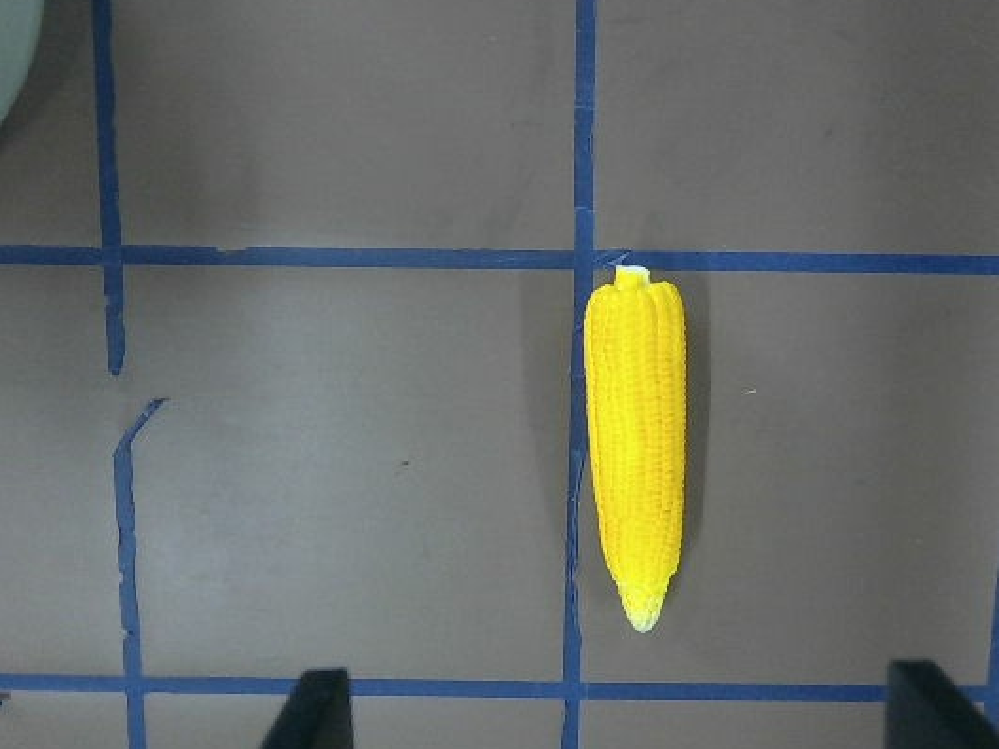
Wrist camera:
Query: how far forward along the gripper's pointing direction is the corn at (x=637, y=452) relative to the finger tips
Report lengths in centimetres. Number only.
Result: 26.5
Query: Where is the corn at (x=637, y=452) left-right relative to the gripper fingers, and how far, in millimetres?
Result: right 30
